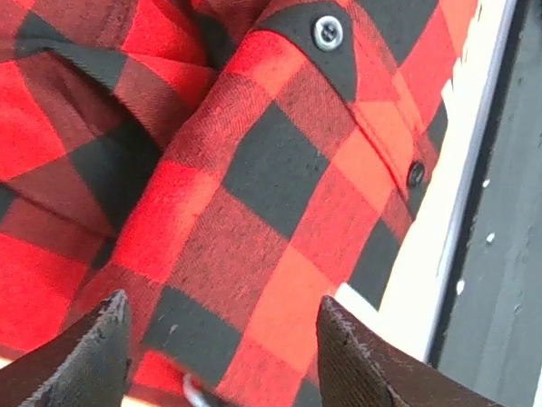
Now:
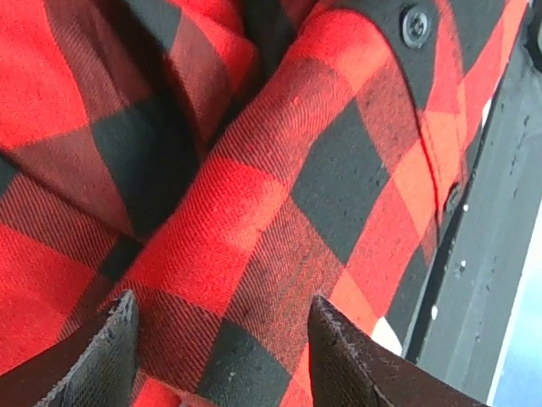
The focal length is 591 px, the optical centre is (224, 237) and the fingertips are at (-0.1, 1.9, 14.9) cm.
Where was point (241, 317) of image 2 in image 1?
[180, 283]
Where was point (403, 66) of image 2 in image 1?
[321, 68]
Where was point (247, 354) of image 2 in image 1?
[188, 312]
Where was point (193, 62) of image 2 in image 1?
[141, 94]
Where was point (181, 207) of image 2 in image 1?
[137, 205]
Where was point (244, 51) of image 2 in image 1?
[198, 76]
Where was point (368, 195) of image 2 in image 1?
[307, 180]
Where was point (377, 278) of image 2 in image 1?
[330, 250]
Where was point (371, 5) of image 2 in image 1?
[282, 23]
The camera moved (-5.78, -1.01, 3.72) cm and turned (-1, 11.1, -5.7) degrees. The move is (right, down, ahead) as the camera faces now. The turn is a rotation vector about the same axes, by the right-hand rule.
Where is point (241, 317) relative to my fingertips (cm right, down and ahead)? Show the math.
Same point in image 1: (180, 283)
Lens distortion: small
Corrected for the turn = (180, 283) rotated by (1, -11.1, 5.7) degrees = (58, 263)
Disparity in x = 58 - 241 = -183 px
Pixels from centre = 58 - 224 = -166 px
Depth = (focal length · move right - pixels from centre · move ahead) / disparity = (591 · (-5.78) - (-166) · 3.72) / (-183) = (-3415.98 - (-617.52)) / (-183) = -2798.46 / (-183) = 15.3 cm
Right of the camera = (x - centre x) · depth / focal length = (241 - 224) · 15.3 / 591 = 0.4 cm
Down from the camera = (y - centre y) · depth / focal length = (317 - 237) · 15.3 / 591 = 2.1 cm
Offset = (right, down, depth) - fingertips = (0.4, 2.1, 15.3) - (-0.1, 1.9, 14.9) = (0.5, 0.2, 0.4) cm
Between the fingers? yes
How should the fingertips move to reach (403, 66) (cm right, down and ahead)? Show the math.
Same point in image 1: (321, 68)
Lens distortion: small
Corrected for the turn = (321, 68) rotated by (1, -11.1, 5.7) degrees = (223, 64)
Disparity in x = 223 - 403 = -180 px
Pixels from centre = 223 - 224 = -1 px
Depth = (focal length · move right - pixels from centre · move ahead) / disparity = (591 · (-5.78) - (-1) · 3.72) / (-180) = (-3415.98 - (-3.72)) / (-180) = -3412.26 / (-180) = 19.0 cm
Right of the camera = (x - centre x) · depth / focal length = (403 - 224) · 19.0 / 591 = 5.8 cm
Down from the camera = (y - centre y) · depth / focal length = (66 - 237) · 19.0 / 591 = -5.5 cm
Offset = (right, down, depth) - fingertips = (5.8, -5.5, 19.0) - (-0.1, 1.9, 14.9) = (5.9, -7.4, 4.1) cm
Between the fingers? no
